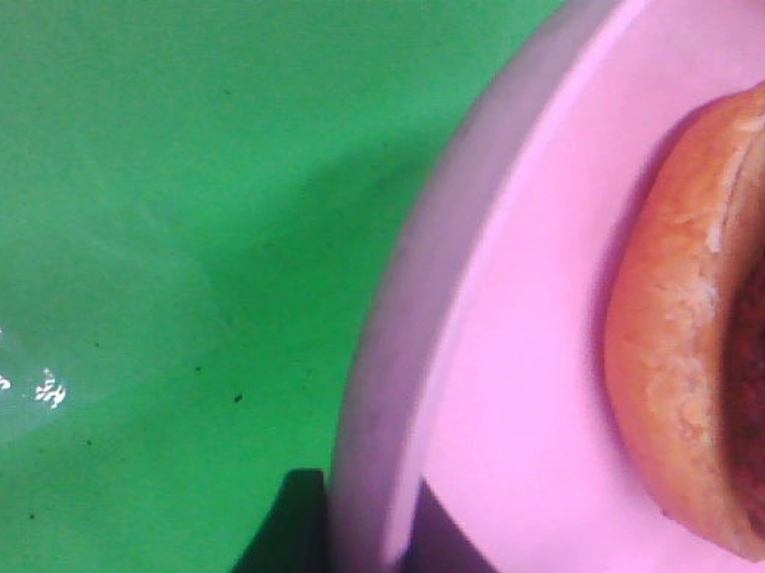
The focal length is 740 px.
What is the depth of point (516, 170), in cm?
8.9
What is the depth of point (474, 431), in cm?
13.2
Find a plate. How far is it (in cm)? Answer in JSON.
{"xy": [513, 445], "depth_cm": 13.9}
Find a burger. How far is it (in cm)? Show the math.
Position in the image: (690, 384)
Edge pixels: (704, 107), (704, 538)
Apparent size = 538 - 107 = 431 px
Physical size ≈ 8.4 cm
Depth = focal length * physical size / apparent size = 740 * 8.4 / 431 = 14.4 cm
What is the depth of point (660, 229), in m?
0.141
